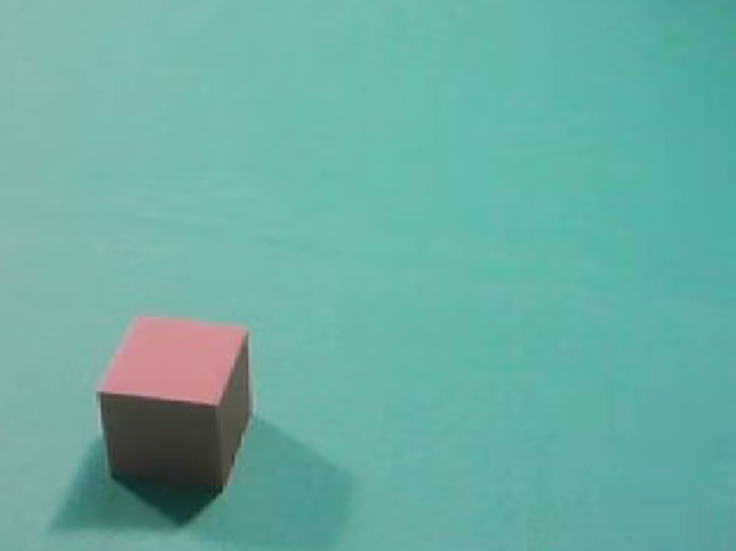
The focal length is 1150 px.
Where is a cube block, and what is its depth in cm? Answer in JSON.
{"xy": [176, 399], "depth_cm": 27.5}
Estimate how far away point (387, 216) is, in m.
0.40
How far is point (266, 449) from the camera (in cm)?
30.6
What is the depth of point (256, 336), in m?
0.34
